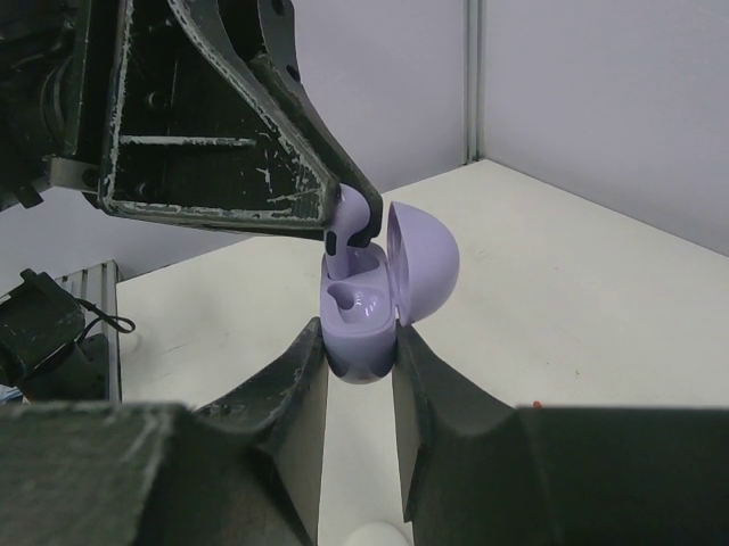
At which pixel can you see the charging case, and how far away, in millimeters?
[362,313], 121 millimeters

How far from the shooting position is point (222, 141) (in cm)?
13.3

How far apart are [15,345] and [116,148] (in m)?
0.345

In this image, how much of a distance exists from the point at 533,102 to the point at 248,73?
2.441 feet

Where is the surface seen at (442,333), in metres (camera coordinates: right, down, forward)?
(0.085, 0.064, 0.492)

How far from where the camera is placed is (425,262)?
113 millimetres

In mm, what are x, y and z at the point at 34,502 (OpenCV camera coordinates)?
(-22, 15, 30)

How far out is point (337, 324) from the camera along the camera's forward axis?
11.6 centimetres

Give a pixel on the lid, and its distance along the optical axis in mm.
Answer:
(424,265), 112 mm

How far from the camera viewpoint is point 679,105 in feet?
1.809

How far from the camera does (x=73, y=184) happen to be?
142 mm

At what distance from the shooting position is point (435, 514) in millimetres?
69

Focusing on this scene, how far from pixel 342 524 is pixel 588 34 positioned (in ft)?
2.273

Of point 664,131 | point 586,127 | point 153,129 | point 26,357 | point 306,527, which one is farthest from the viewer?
point 586,127

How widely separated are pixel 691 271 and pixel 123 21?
0.612 metres

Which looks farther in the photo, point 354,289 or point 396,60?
point 396,60

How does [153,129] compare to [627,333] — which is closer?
[153,129]

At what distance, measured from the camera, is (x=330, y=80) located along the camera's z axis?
2.471ft

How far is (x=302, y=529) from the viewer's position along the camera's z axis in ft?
0.263
